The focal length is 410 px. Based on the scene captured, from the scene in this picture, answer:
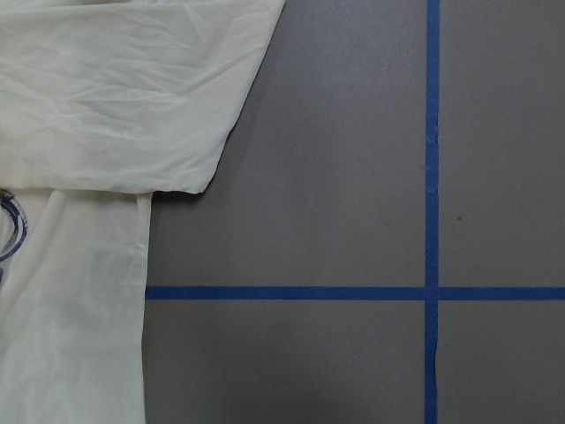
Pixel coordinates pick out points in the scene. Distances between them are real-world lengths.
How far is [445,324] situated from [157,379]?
0.217 metres

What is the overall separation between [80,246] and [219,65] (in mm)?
167

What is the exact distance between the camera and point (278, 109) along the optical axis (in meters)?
0.307

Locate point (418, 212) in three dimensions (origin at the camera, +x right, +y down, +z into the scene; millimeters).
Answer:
(102, 1, 308)

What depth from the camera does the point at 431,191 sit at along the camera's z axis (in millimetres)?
308

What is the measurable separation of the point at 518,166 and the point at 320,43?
0.580ft

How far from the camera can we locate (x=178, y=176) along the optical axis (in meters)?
0.292

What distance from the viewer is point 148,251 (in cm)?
30.2

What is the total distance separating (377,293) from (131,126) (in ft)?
0.719

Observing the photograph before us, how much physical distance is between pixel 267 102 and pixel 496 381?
27.1 centimetres

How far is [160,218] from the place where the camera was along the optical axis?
0.303 m

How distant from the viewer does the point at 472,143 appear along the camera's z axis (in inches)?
12.19

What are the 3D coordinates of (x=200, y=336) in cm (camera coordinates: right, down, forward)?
(-6.1, 9.3, 30.2)

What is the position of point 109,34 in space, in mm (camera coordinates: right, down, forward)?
(-130, -131, 302)

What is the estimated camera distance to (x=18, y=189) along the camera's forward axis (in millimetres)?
301

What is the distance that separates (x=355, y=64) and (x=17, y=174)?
0.864ft

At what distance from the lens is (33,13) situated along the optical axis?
11.94 inches

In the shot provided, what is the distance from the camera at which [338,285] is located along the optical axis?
30.5 centimetres
